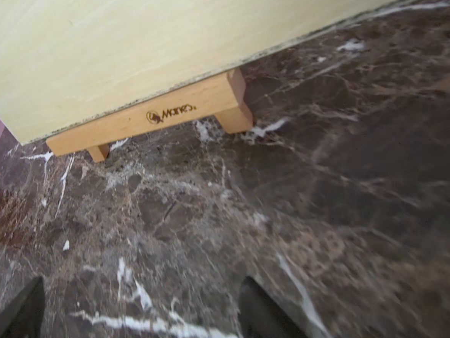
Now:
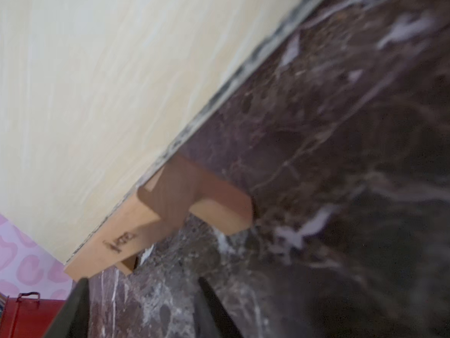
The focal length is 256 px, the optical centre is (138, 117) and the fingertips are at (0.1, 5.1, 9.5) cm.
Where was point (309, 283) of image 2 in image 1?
[263, 151]
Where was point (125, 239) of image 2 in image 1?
[179, 111]
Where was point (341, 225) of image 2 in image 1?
[290, 126]
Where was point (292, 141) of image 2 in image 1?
[273, 84]
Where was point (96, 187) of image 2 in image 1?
[151, 70]
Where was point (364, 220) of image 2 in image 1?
[302, 124]
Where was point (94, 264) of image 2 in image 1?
[108, 134]
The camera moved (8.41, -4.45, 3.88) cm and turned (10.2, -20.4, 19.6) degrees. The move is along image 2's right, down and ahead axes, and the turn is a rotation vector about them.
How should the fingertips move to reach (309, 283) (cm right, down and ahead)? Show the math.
Match in image 1: (263, 151)
Lens distortion: small
With the camera's turn undone = (263, 151) rotated by (-10.2, 20.4, -19.6) degrees = (428, 137)
Parallax in y = 137 - 283 = -146 px
Pixels from centre = 137 - 117 = 20 px
Depth = (focal length * move down - pixels from centre * move ahead) / parallax = (256 * (-4.45) - 20 * 3.88) / (-146) = (-1139.2 - 77.6) / (-146) = -1216.8 / (-146) = 8.3 cm
Right of the camera: about 5.6 cm
Down from the camera: about 5.0 cm
From the fingertips = (right, down, depth) - fingertips = (5.6, 5.0, 8.3) - (0.1, 5.1, 9.5) = (5.5, -0.1, -1.2) cm
Between the fingers? no
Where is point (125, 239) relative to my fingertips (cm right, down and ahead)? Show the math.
Match in image 1: (179, 111)
Lens distortion: small
With the camera's turn undone = (179, 111) rotated by (-10.2, 20.4, -19.6) degrees = (285, 126)
Parallax in x = 285 - 125 = 160 px
Pixels from centre = 285 - 138 = 147 px
Depth = (focal length * move right - pixels from centre * move ahead) / parallax = (256 * 8.41 - 147 * 3.88) / 160 = (2152.96 - 570.36) / 160 = 1582.6 / 160 = 9.9 cm
Right of the camera: about -0.5 cm
Down from the camera: about 4.4 cm
From the fingertips = (right, down, depth) - fingertips = (-0.5, 4.4, 9.9) - (0.1, 5.1, 9.5) = (-0.6, -0.7, 0.4) cm
Between the fingers? maybe
